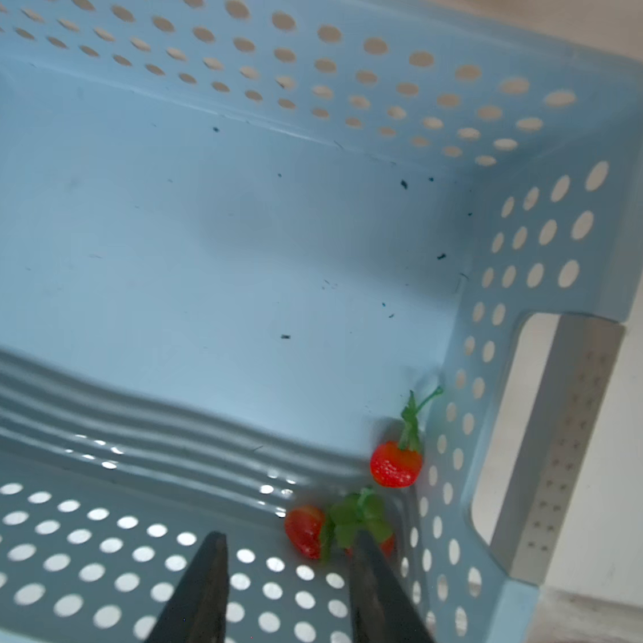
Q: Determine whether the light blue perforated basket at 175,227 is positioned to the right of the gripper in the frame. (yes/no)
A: No.
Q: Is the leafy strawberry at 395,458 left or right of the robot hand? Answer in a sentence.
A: From the hand's current position, the leafy strawberry at 395,458 is to the right.
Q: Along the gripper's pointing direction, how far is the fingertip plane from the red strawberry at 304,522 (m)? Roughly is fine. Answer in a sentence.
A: The red strawberry at 304,522 lies ahead of the gripper tips, along the gripper axis, by 0.07 metres.
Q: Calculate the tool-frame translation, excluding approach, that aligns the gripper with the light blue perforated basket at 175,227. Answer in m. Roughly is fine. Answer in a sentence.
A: Move the gripper 0.05 metres to the left and 0.05 metres up.
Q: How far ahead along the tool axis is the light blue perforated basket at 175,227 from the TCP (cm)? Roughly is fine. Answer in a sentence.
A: Depth-wise, along the approach, the light blue perforated basket at 175,227 lies in front of the fingers by 14 centimetres.
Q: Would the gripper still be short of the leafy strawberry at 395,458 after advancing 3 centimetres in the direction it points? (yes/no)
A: Yes.
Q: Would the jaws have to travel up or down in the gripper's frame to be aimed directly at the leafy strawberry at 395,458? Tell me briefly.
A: The gripper should go down.
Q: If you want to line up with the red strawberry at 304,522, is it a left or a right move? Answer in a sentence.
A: To bring the tool in line with the red strawberry at 304,522, nudge it right.
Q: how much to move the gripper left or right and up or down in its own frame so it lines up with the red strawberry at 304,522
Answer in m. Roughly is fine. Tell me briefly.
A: You'd move 0.01 metres to the right and 0.07 metres down.
